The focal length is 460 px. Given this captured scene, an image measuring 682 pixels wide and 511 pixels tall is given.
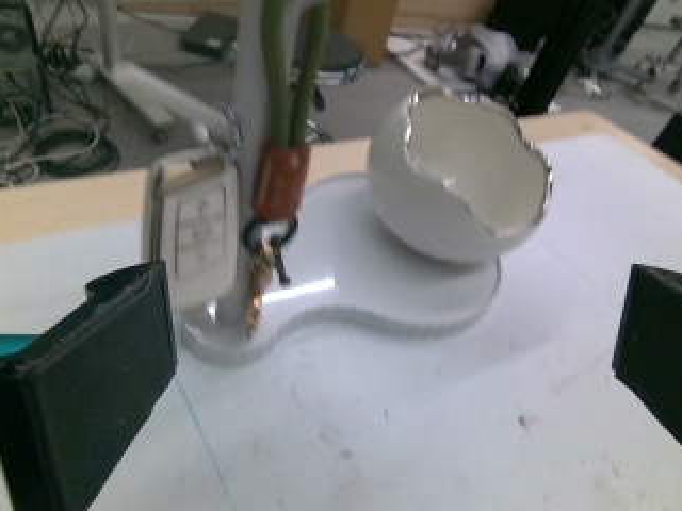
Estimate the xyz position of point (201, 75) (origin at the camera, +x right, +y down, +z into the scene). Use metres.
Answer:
(-0.571, -0.738, 1.898)

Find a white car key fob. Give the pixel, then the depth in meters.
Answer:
[192,228], 0.184 meters

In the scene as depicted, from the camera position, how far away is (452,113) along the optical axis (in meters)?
0.347

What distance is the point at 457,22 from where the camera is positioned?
10.341 feet

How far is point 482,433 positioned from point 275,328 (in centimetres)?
13.5

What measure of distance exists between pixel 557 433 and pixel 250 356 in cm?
19.1

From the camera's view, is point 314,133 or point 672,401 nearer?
point 672,401

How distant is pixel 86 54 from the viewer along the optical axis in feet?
5.588

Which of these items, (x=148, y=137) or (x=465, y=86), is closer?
(x=148, y=137)

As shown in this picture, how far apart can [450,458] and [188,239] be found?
0.181 m

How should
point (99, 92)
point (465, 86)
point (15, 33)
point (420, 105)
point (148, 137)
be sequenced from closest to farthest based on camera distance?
point (420, 105) → point (15, 33) → point (148, 137) → point (99, 92) → point (465, 86)

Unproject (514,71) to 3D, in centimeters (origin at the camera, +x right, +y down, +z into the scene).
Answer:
(85.3, -90.5, 224.7)

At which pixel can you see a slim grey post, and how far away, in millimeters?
[248, 160], 189 millimeters

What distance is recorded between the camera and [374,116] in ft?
6.577

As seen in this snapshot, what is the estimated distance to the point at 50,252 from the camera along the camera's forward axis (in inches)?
11.48

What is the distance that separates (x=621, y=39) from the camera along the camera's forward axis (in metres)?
3.576

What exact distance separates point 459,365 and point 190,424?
167mm

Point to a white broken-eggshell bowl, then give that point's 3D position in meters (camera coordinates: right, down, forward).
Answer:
(461,177), at (0.099, -0.064, 0.377)

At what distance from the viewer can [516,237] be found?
0.304m

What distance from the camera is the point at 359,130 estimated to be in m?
1.868

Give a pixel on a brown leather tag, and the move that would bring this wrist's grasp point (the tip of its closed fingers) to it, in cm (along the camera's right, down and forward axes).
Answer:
(280, 182), offset (-3.6, -3.7, 7.3)
